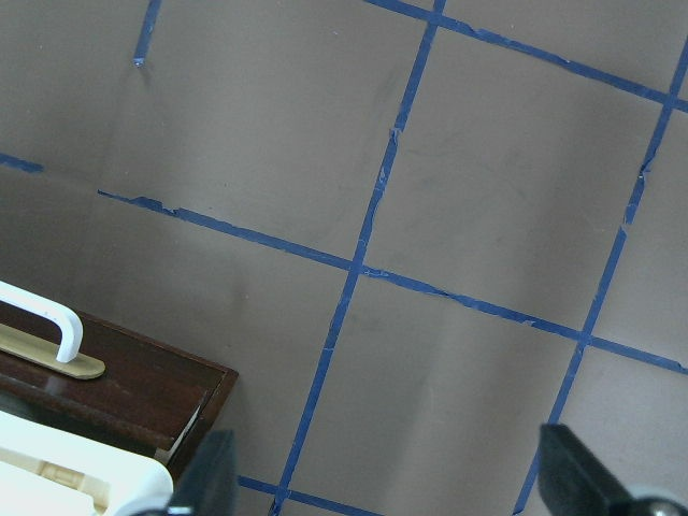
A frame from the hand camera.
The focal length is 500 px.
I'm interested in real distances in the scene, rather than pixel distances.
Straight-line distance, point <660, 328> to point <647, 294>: 0.038 m.
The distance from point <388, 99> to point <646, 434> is 0.427 m.
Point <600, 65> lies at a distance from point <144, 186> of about 0.440 m.
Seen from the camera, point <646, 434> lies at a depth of 0.506 m.
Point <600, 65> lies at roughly 0.463 m from the camera.
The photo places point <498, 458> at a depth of 0.503 m.
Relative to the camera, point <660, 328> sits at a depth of 0.494 m.
